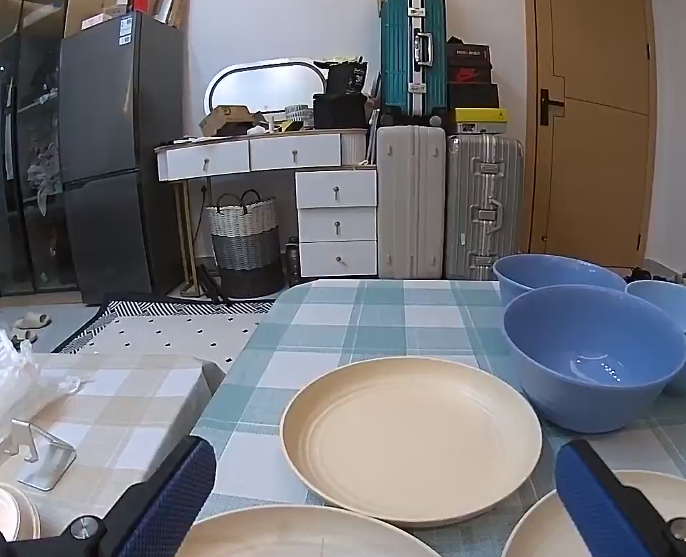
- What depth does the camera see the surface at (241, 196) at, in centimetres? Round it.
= 206
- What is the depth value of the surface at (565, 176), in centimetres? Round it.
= 199
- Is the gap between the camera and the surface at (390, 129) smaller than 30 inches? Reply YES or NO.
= NO.
